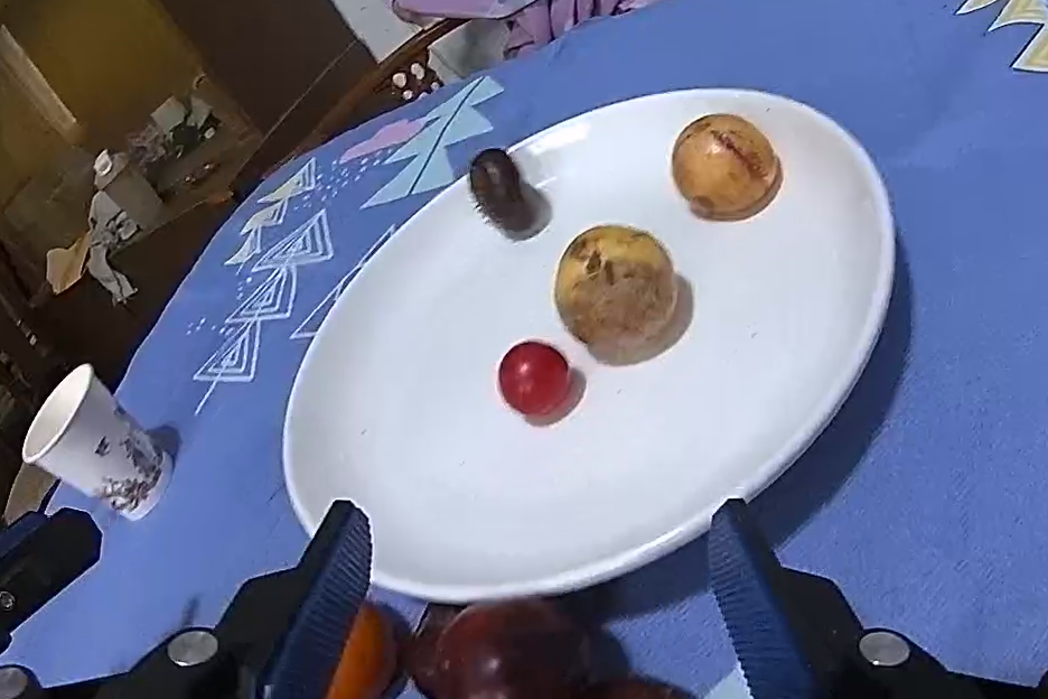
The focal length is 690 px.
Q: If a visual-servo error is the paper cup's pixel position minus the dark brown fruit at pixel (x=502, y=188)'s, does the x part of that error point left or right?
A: left
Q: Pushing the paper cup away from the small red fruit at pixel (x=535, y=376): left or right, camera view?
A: left
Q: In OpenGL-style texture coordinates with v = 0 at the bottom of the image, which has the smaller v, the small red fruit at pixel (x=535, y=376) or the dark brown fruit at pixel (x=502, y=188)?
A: the small red fruit
